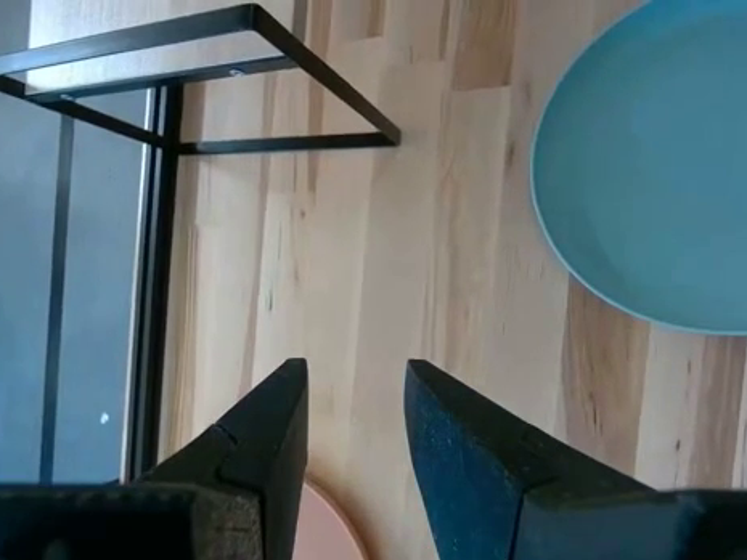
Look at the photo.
**Need the vertical delta between the gripper's pointing axis and the pale blue-green plate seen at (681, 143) in gripper coordinates. No need to be exact. Don't use digits.**
Four centimetres up

**With 8 centimetres more along my pointing direction, would I still be short of the pale blue-green plate?**
Yes

**The pale blue-green plate — left of the gripper or not?**
No

